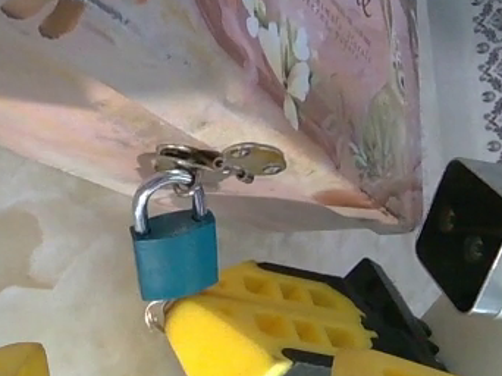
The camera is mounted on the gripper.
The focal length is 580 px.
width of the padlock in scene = 1.0 inches
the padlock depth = 6.4 inches
